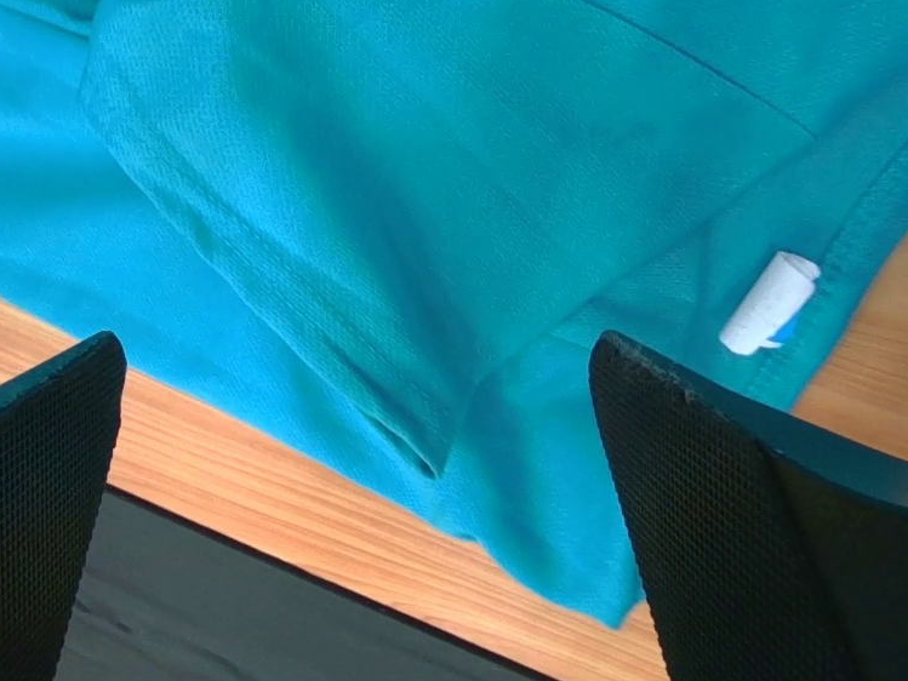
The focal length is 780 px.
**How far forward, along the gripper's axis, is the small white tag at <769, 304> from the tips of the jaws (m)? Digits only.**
0.034

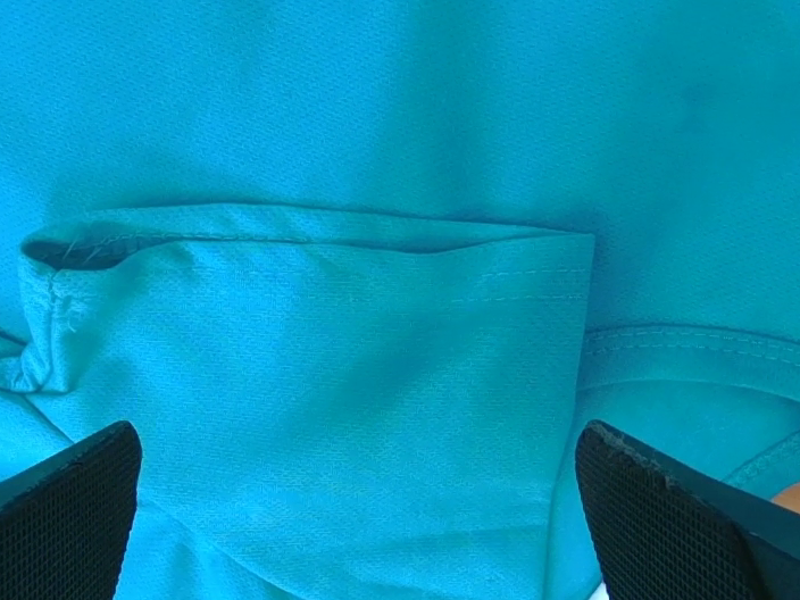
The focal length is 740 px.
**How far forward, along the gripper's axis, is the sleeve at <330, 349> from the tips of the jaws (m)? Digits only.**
0.047

